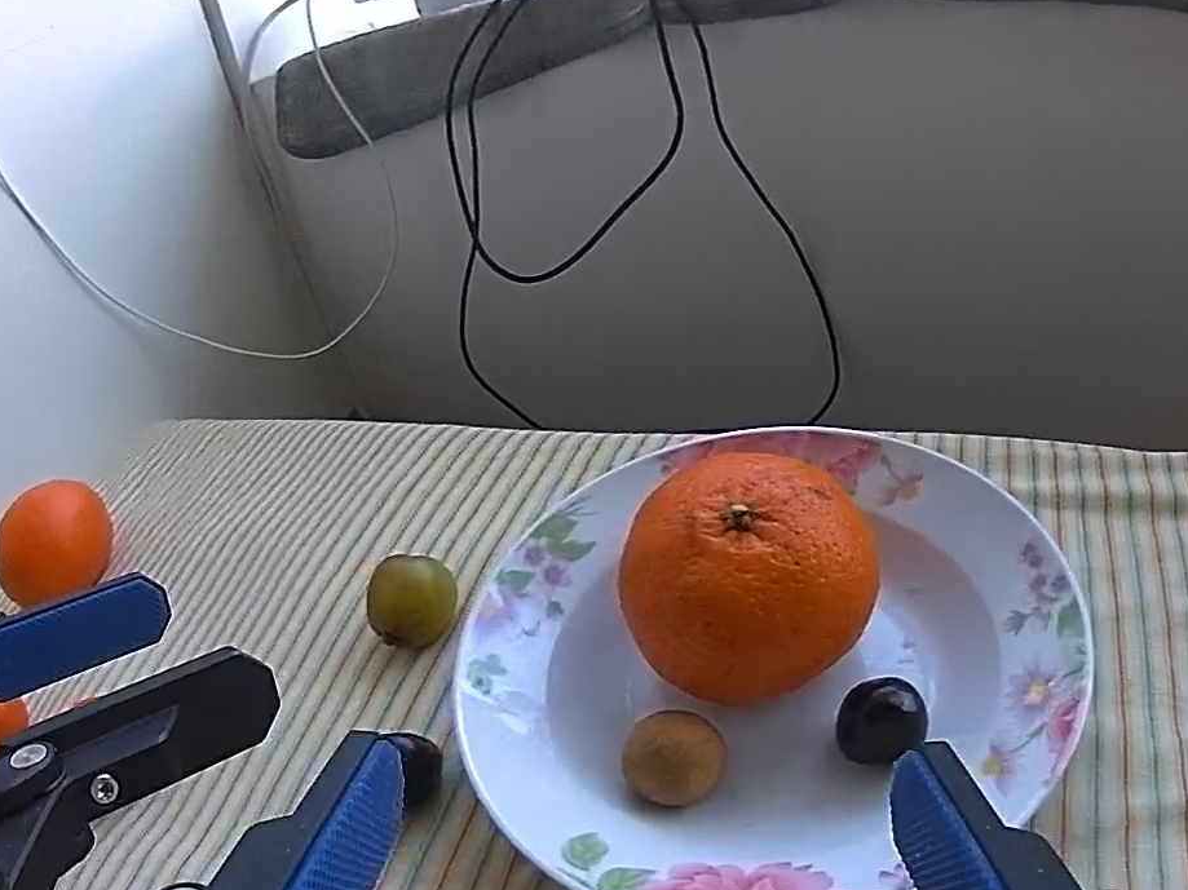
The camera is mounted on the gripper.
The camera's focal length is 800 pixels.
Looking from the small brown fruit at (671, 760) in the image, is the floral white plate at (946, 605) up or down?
up
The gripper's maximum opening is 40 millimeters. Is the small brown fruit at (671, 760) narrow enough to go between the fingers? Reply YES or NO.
YES
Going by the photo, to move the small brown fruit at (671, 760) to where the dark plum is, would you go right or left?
right
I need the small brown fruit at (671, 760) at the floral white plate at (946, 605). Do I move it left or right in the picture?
right
